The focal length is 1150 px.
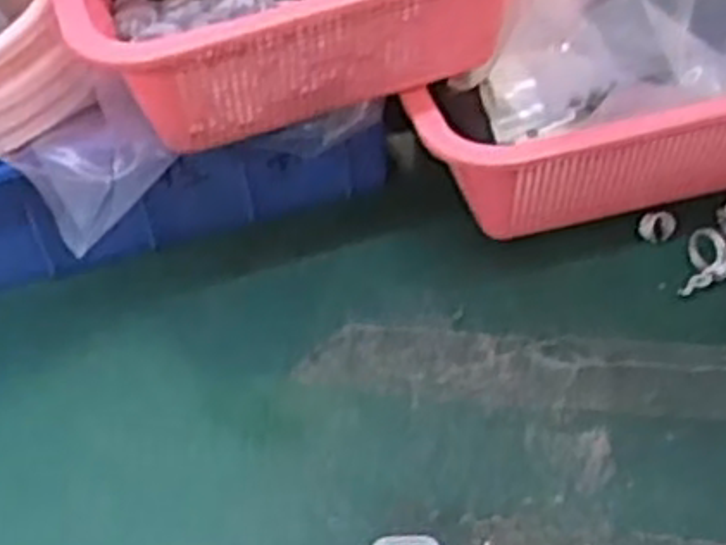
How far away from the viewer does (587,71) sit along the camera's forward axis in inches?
24.48

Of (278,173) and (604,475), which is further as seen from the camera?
(278,173)

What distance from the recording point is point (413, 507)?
1.552 ft

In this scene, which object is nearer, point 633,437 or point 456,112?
point 633,437

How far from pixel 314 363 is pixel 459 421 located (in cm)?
7.6

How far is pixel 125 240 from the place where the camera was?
0.599 metres

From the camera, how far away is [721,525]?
1.493ft

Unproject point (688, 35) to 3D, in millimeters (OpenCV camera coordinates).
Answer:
(153, -111, 539)

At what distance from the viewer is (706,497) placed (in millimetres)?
465

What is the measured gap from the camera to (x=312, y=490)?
0.483 metres

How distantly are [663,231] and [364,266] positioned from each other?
0.486 feet

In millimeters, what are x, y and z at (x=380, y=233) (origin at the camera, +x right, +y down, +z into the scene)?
(9, -20, 593)

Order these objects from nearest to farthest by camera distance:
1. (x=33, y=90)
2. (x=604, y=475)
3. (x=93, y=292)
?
1. (x=604, y=475)
2. (x=33, y=90)
3. (x=93, y=292)

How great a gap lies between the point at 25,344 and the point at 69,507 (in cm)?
10.4

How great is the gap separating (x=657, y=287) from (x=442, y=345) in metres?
0.106

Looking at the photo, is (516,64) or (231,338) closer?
(231,338)

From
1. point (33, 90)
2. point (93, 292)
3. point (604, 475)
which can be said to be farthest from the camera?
point (93, 292)

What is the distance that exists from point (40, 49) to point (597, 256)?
283mm

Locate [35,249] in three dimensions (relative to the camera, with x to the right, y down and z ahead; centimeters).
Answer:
(-16.8, -1.2, 58.3)

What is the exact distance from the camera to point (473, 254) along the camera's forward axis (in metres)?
0.575

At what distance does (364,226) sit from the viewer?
1.970ft

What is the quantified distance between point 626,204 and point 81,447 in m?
0.285

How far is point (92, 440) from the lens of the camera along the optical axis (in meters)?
0.513
